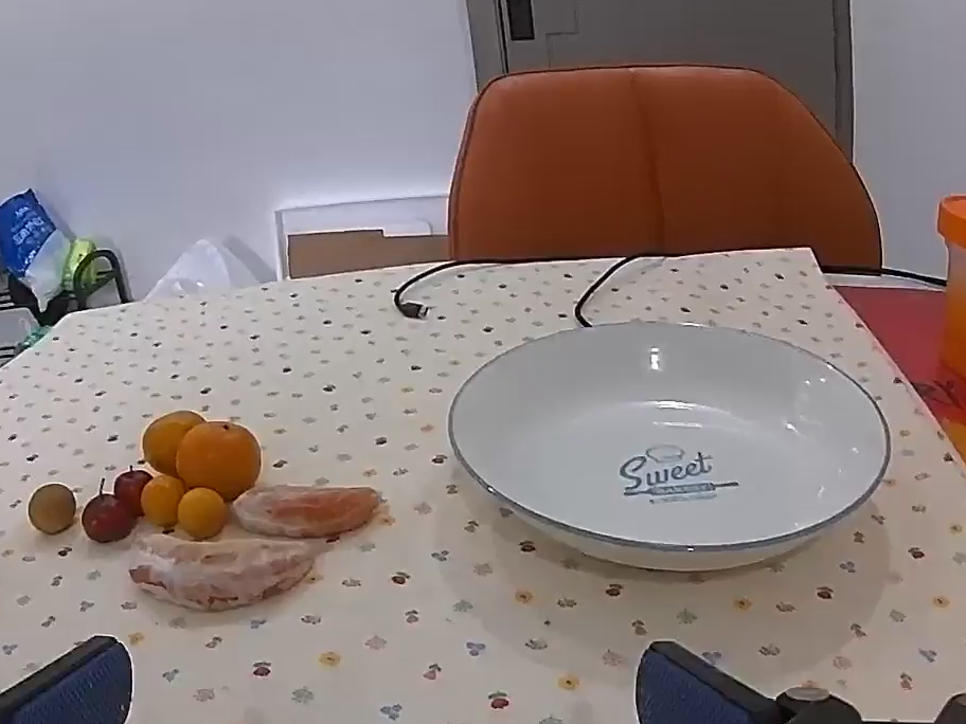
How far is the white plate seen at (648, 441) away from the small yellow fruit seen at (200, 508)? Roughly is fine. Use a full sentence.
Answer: Between the white plate seen at (648, 441) and the small yellow fruit seen at (200, 508), the distance is 9 in.
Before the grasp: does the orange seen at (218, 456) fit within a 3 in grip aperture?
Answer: yep
